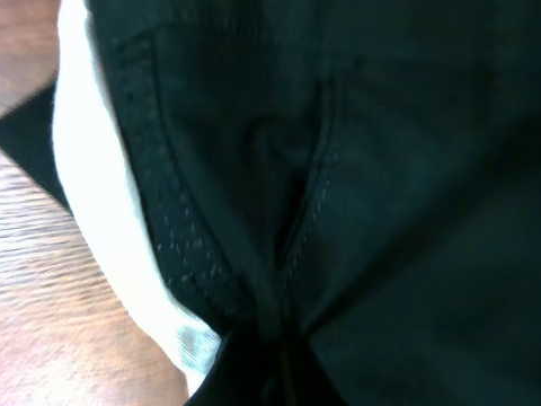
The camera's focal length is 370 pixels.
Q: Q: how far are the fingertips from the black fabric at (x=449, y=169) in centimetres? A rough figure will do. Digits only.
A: 10
